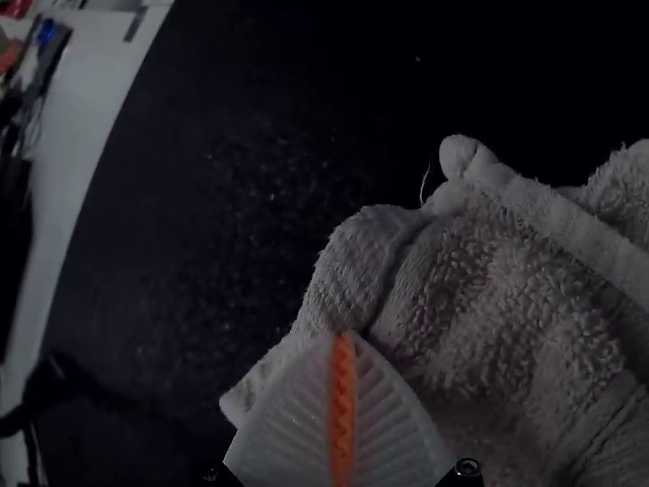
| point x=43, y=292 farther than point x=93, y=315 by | 19 centimetres |
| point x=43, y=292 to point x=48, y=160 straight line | 25 centimetres |
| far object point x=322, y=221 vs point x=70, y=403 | point x=70, y=403 |
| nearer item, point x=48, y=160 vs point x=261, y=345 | point x=261, y=345 |
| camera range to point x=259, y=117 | 26 centimetres |
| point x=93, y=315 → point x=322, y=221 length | 25 centimetres |
